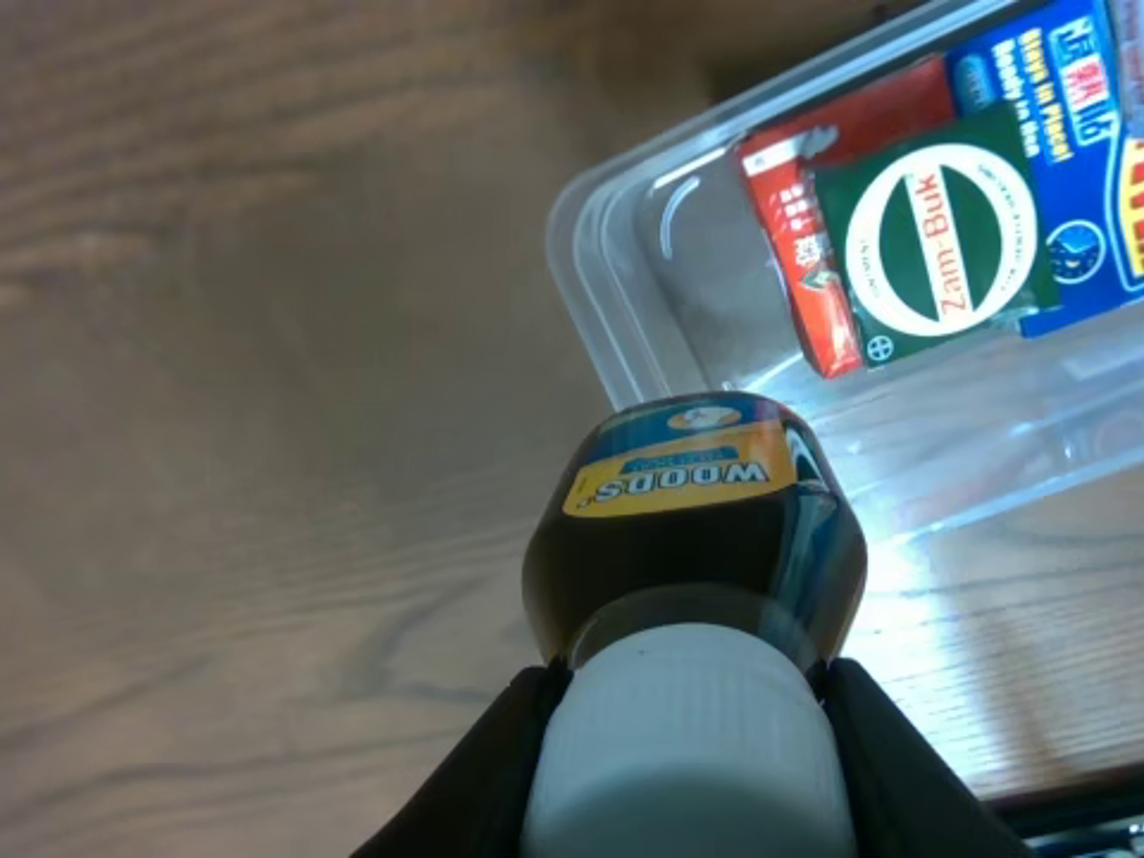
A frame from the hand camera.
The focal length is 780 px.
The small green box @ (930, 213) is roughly 5.8 cm across.
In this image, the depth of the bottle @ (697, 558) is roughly 9.3 cm.
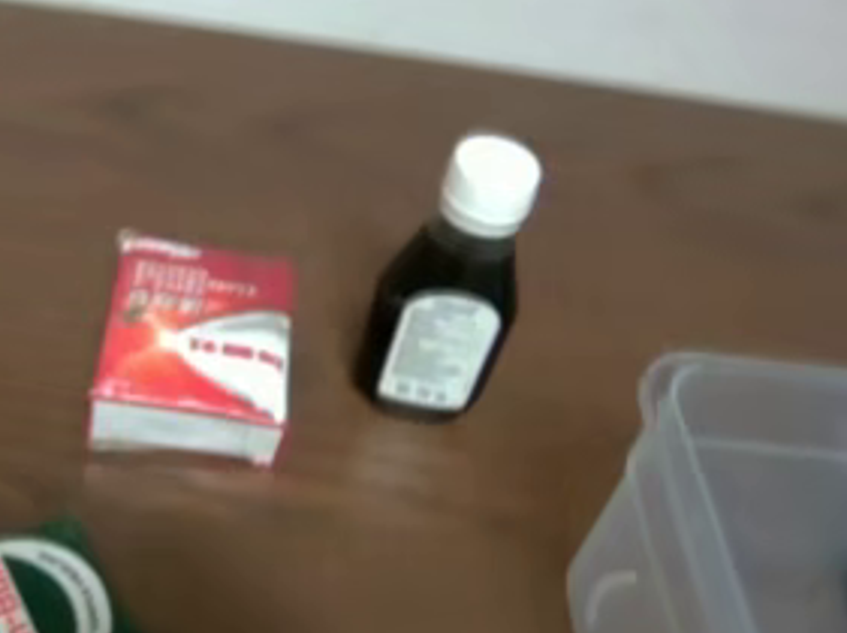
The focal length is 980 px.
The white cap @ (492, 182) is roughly 3.0 cm across.
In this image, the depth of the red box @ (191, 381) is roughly 34.6 cm.
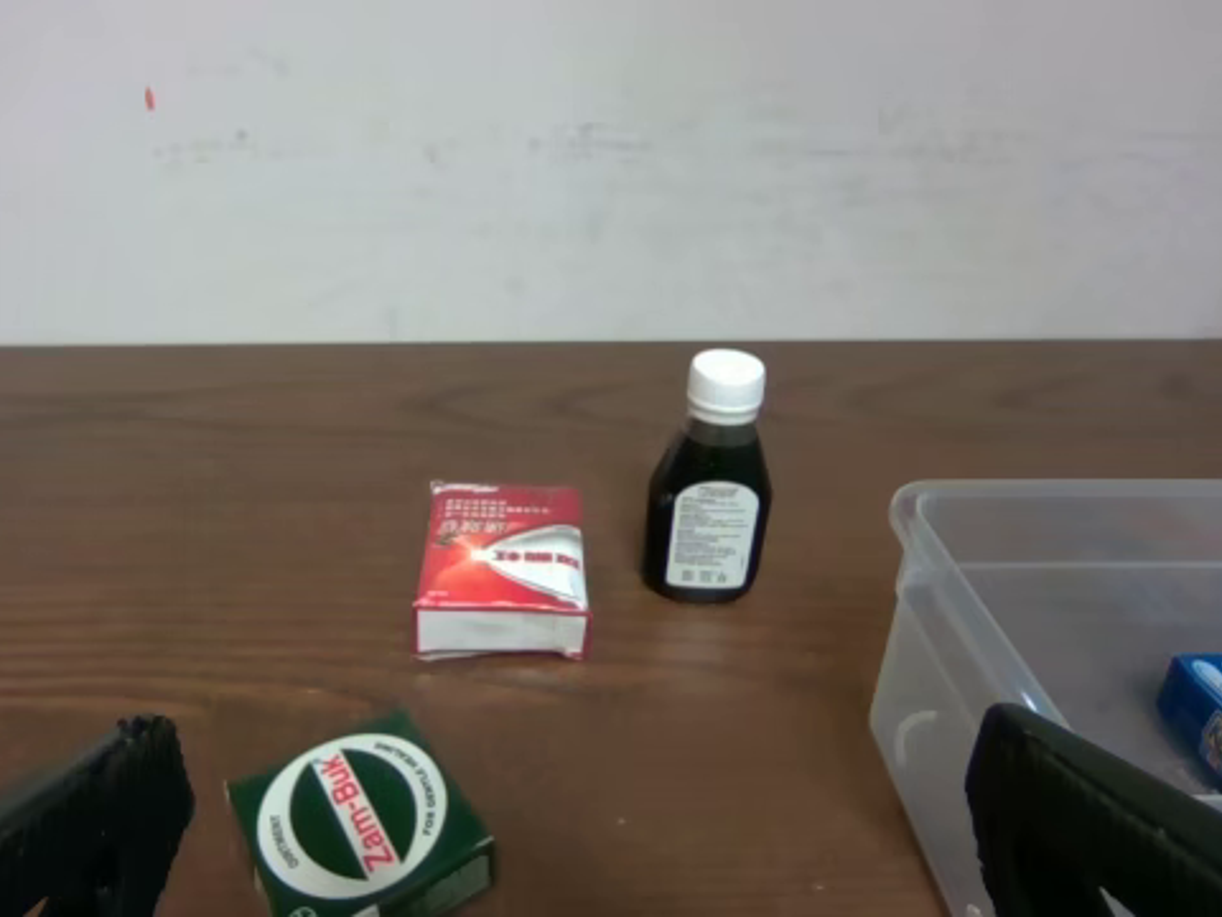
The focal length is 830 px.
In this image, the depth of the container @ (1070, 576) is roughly 28.5 cm.
